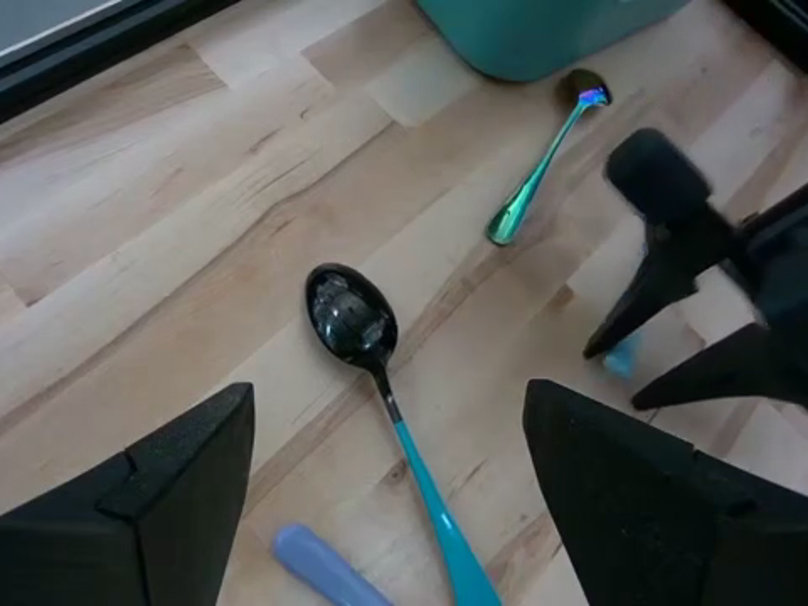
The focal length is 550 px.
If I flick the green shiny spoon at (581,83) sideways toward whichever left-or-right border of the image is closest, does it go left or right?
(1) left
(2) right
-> (2) right
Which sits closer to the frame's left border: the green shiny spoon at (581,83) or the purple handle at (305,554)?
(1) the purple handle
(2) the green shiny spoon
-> (1) the purple handle
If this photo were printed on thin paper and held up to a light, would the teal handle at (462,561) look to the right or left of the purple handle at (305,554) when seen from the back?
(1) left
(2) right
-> (1) left
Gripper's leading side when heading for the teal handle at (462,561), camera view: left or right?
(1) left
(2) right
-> (2) right
